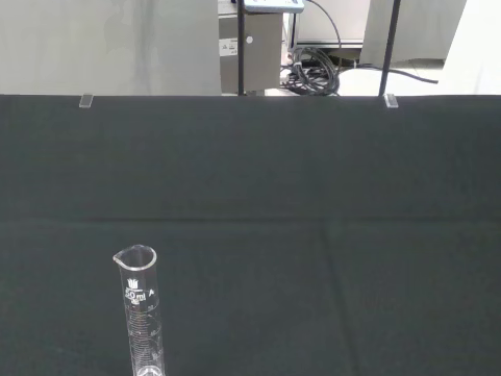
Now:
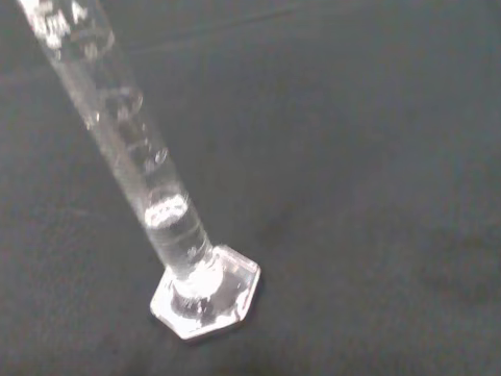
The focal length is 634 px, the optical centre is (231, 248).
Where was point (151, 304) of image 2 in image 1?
out of view
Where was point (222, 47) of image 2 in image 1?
[155, 236]
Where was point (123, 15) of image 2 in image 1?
[76, 188]
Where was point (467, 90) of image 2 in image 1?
[308, 307]
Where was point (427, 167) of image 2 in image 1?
[284, 354]
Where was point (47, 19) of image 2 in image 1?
[137, 294]
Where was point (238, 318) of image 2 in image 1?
out of view
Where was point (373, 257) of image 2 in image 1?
out of view
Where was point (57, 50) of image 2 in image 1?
[135, 305]
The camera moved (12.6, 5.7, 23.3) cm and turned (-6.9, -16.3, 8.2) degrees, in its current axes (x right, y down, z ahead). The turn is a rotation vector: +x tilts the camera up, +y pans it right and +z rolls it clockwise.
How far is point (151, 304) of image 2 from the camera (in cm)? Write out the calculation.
Match in image 1: out of view, so can't triangulate
Estimated depth ≈ 34.7 cm
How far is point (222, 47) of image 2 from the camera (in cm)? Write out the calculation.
Match in image 1: (155, 236)
Lens distortion: small
With the camera's turn undone = (155, 236) rotated by (6.9, 16.3, -8.2) degrees = (330, 157)
Shift in y = 157 − 47 = 110 px
Pixels from centre = 157 − 248 = -91 px
Depth = (focal length × move down − pixels from centre × move ahead) / shift = (634 × 5.7 − (-91) × 23.3) / 110 = (3613.8 − (-2120.3)) / 110 = 5734.1 / 110 = 52.1 cm
